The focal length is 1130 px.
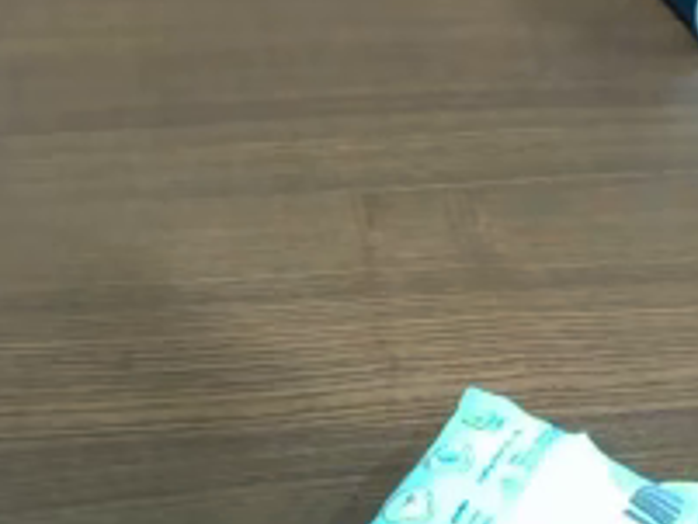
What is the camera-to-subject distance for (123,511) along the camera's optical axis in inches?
11.22

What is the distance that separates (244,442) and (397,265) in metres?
0.09

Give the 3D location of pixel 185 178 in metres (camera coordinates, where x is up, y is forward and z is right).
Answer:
(0.029, 0.387, -0.055)

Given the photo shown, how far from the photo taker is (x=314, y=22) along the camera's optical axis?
47.3cm

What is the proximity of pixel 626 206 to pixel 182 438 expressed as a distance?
18.0 centimetres

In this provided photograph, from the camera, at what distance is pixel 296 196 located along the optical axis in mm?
385

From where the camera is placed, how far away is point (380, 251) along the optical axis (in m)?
0.37

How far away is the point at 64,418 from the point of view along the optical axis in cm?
30.7

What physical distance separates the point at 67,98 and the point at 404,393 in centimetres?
18.2

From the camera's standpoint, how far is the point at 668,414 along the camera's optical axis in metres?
0.32

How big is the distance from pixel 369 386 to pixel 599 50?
0.22 metres

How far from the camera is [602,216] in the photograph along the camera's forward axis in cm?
38.8

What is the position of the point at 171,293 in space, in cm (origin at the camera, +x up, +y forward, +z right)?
(-0.9, 34.6, -5.3)

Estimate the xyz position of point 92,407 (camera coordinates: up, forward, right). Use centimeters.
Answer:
(-3.9, 30.9, -6.9)

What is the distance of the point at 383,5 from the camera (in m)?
0.49

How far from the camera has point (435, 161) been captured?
40.4 centimetres

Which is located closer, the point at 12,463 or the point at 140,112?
the point at 12,463

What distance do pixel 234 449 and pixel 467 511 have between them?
2.87 inches

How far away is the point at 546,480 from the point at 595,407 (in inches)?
2.42
